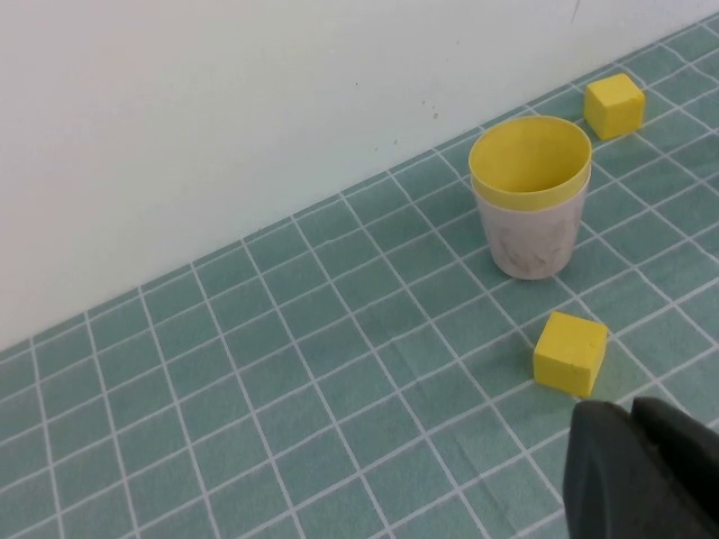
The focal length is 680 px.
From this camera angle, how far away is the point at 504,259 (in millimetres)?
506

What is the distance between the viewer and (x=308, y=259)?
1.909 ft

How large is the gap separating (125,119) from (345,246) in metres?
0.20

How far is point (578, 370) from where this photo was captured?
0.42 metres

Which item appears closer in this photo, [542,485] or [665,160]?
[542,485]

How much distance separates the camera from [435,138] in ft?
2.10

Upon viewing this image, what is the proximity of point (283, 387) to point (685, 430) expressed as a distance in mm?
418

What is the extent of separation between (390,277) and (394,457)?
0.16 meters

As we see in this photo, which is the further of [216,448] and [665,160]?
[665,160]

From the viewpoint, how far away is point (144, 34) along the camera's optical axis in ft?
1.52

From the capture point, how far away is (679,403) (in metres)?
0.43

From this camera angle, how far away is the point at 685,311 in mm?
469

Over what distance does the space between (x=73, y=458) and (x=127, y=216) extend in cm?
19.0

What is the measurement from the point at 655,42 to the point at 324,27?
359 mm

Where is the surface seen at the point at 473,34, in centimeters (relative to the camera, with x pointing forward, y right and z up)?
(57.9, 9.4, 20.5)

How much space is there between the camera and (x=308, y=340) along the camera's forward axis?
1.721ft

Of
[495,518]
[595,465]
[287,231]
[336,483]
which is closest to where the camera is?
[595,465]

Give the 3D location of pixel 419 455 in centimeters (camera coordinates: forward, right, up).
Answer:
(44.1, 3.7, -11.5)

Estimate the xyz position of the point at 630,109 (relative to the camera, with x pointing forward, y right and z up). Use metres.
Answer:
(0.583, 0.227, 0.142)

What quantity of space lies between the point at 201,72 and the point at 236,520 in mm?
312

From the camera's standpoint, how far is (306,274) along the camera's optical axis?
57.2 cm

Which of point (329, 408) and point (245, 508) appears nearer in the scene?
point (245, 508)

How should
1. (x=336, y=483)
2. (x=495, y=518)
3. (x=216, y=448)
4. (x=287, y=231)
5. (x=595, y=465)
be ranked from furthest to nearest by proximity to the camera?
(x=287, y=231)
(x=216, y=448)
(x=336, y=483)
(x=495, y=518)
(x=595, y=465)
